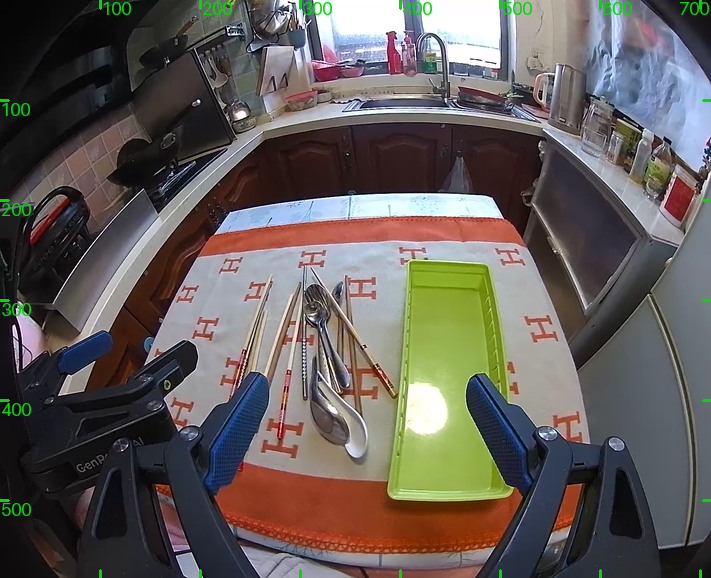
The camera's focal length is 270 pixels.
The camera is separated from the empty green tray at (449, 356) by 12.9 inches.
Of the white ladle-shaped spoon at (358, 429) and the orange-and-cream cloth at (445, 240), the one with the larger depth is the orange-and-cream cloth.
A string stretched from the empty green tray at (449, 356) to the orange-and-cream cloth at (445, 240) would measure 9.0 inches.
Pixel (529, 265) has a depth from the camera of 16.2 inches.
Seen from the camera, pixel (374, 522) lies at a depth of 8.5 inches.
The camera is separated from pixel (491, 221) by 19.3 inches.
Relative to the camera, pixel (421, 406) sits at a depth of 11.5 inches.
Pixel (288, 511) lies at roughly 9.0 inches from the camera.
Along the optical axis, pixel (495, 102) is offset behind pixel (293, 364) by 17.9 inches.
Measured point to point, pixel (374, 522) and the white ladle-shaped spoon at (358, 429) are 4.3 inches apart.
